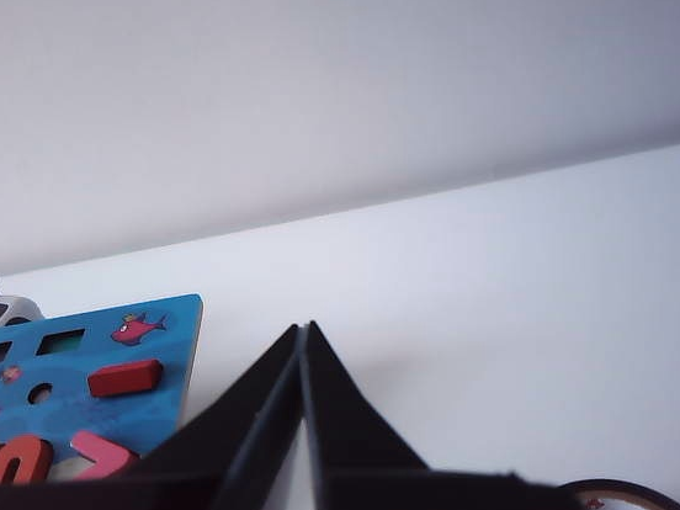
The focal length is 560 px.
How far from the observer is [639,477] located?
0.252m

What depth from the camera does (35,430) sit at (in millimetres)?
286

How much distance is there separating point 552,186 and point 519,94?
0.340ft

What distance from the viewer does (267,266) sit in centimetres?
50.2

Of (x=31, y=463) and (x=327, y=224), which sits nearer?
(x=31, y=463)

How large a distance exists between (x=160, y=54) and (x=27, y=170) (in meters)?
0.195

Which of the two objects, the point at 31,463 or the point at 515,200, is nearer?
the point at 31,463

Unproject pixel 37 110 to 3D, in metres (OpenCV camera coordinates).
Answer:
(-0.302, -0.144, 0.556)

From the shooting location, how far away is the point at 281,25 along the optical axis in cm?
52.4

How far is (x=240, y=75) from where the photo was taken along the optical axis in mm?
546

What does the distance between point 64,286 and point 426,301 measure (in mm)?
388

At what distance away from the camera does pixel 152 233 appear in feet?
2.054

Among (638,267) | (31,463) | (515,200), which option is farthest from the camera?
(515,200)

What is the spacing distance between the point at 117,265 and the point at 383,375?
0.369 m

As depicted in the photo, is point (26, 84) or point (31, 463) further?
point (26, 84)

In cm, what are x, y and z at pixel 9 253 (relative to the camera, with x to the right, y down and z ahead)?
(-37.3, -0.2, 63.3)

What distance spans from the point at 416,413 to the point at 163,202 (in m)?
0.408

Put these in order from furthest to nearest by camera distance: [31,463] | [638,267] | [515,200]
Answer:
[515,200] > [638,267] > [31,463]

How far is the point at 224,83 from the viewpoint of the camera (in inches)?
21.62

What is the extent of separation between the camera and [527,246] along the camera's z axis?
0.442 m

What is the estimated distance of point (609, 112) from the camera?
1.903ft

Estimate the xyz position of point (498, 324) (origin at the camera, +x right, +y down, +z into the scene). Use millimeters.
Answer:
(102, 45, 363)

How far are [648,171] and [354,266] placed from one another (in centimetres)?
30.0
